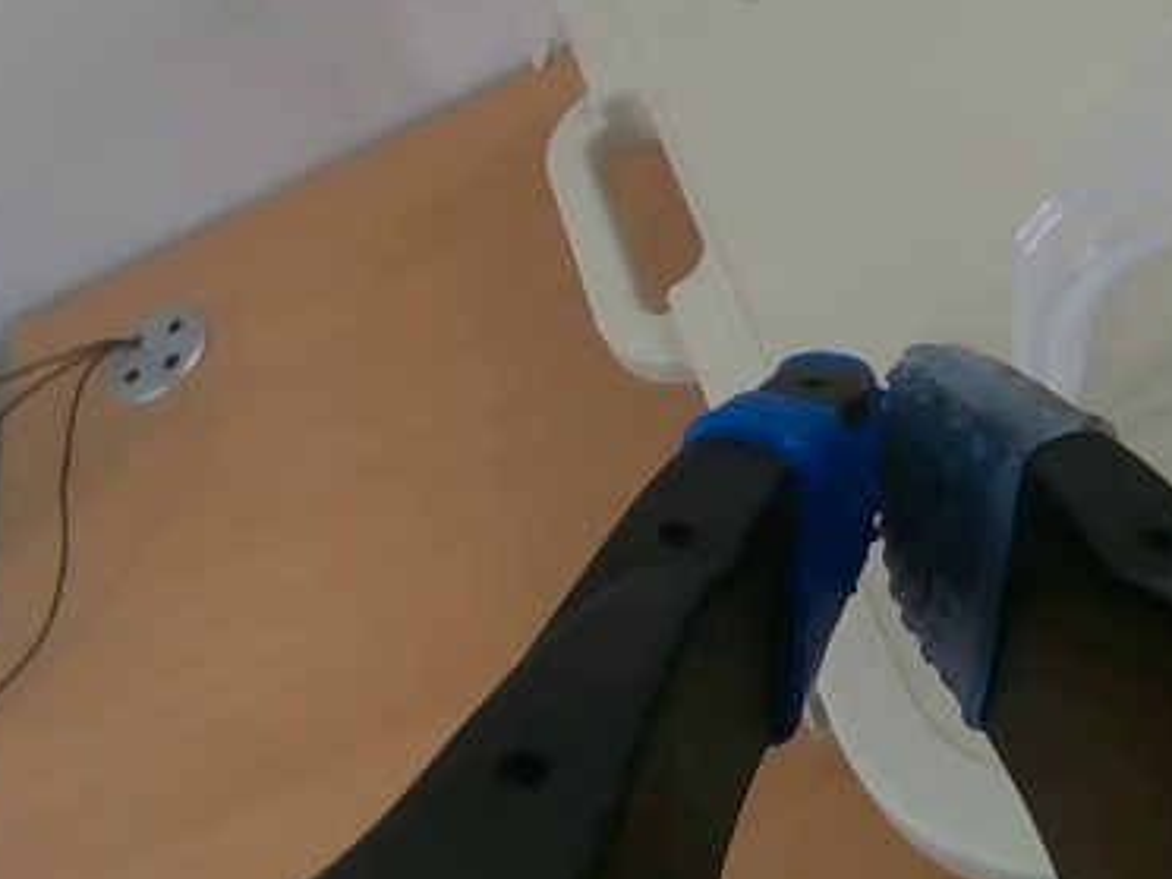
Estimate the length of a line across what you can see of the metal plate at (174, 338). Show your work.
Physical size ≈ 7.4 cm
Edge pixels: (116, 396), (201, 312)
Size in pixels = sqrt((201 - 116)^2 + (396 - 312)^2) = 120 px
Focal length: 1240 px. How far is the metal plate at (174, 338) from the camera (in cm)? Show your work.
Depth = focal length * physical size / size in pixels = 1240 * 7.4 / 120 = 76.5 cm
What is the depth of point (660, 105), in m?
0.459
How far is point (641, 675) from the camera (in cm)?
6.6
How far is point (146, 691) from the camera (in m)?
0.650
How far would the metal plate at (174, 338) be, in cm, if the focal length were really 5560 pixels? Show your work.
Depth = focal length * physical size / size in pixels = 5560 * 7.4 / 120 = 342.9 cm
